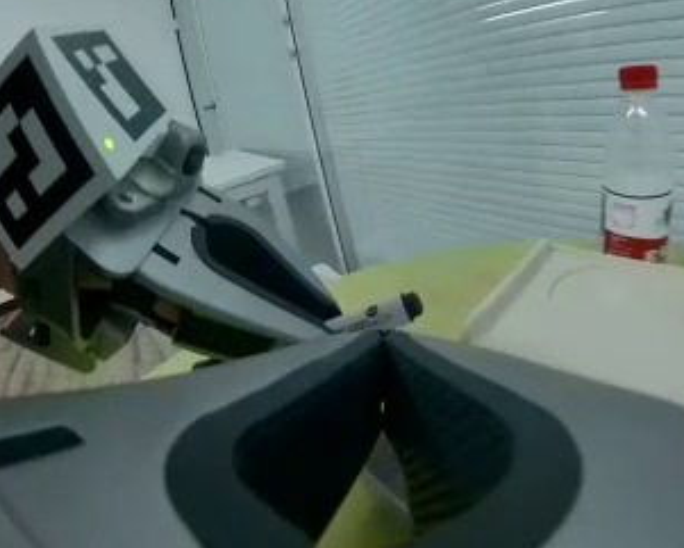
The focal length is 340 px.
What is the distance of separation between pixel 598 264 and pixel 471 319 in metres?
0.128

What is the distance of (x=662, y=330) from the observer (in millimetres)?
177

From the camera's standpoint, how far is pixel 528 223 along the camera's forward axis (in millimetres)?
561

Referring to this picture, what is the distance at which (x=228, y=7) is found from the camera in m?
1.127

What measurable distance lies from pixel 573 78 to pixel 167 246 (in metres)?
0.514

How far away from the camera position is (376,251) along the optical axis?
106.5 centimetres

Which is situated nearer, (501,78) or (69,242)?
(69,242)

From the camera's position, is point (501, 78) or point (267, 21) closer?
point (501, 78)

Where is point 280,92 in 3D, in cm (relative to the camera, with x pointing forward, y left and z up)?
(105.1, 22.5, 60.4)

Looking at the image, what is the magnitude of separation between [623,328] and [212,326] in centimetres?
24.5

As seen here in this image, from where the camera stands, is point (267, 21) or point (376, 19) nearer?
point (376, 19)

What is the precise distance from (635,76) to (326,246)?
1152 millimetres

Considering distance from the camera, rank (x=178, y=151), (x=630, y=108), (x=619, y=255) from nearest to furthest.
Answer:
(x=178, y=151) → (x=630, y=108) → (x=619, y=255)

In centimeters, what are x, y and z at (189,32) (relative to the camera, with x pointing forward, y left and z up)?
(178.0, 105.3, 147.9)

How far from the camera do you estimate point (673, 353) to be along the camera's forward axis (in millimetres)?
161

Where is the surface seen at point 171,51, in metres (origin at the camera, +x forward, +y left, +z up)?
(2.231, 1.438, 1.671)

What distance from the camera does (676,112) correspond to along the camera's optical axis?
0.898ft

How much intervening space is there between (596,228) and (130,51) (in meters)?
3.089

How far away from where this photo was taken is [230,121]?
168.1 centimetres

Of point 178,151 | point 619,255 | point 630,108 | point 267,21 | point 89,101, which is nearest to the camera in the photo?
point 89,101

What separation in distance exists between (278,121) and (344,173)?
40.0 cm

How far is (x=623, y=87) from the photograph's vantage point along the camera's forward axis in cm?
19.8

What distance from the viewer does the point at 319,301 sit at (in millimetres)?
206
